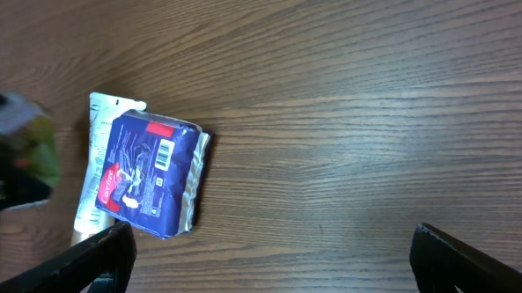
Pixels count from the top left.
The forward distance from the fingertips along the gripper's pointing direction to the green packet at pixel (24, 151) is 8.0 inches.
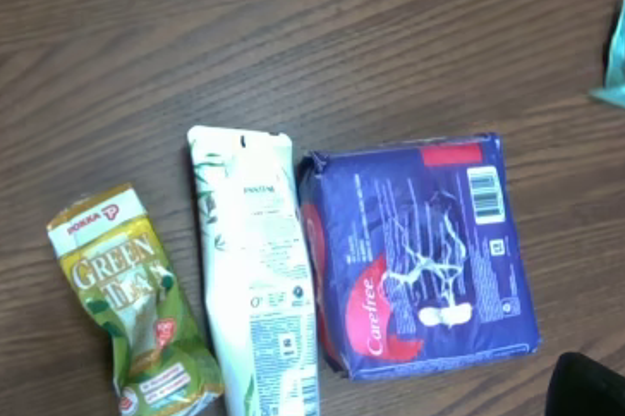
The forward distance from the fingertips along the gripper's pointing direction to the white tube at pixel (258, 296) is 7.3 inches.
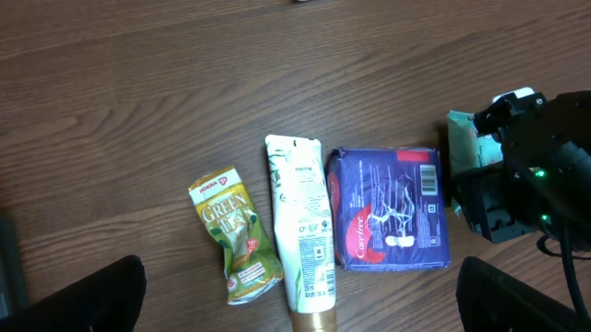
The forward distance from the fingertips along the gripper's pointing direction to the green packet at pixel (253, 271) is 5.4 inches.
